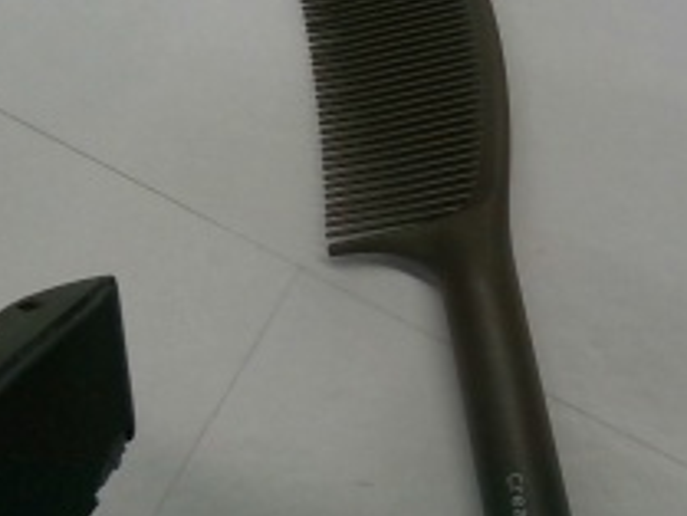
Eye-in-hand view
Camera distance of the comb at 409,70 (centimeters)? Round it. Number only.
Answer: 19
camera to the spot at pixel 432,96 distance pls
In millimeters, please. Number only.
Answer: 188
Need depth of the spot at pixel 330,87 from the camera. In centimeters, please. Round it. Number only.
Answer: 20
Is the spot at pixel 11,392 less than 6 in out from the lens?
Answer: Yes.
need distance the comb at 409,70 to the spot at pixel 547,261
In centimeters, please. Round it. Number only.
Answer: 6
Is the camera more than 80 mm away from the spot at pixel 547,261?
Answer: Yes.
